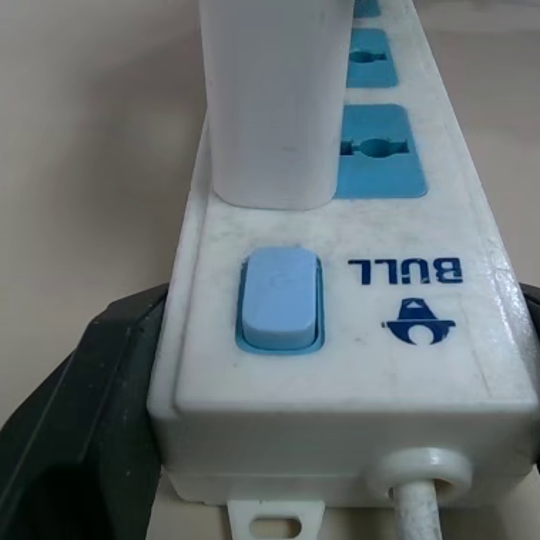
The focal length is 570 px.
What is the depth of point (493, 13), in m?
0.238
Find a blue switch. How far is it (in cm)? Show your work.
Position in the image: (279, 294)
Opposite edges: (241, 299), (318, 299)
Apparent size = 318 - 241 = 77 px
Physical size ≈ 1.1 cm
Distance from the camera = focal length × physical size / apparent size = 570 × 1.1 / 77 = 8.1 cm
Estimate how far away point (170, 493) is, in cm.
9.6
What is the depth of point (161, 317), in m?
0.089
